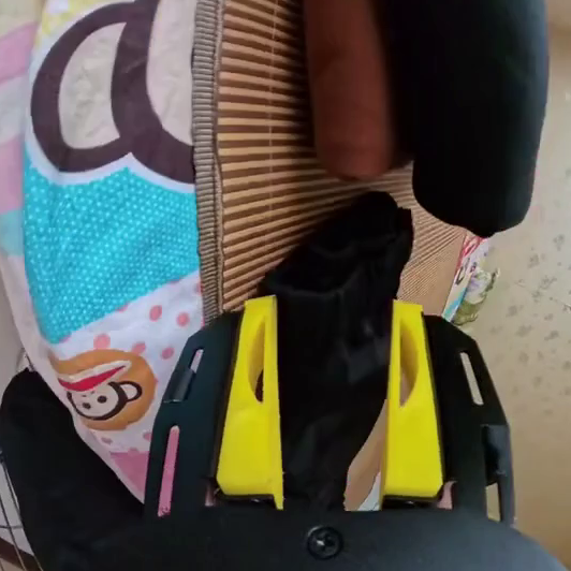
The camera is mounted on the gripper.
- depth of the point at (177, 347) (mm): 167
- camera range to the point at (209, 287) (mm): 170
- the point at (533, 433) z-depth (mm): 1175
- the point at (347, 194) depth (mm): 229
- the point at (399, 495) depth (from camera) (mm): 55
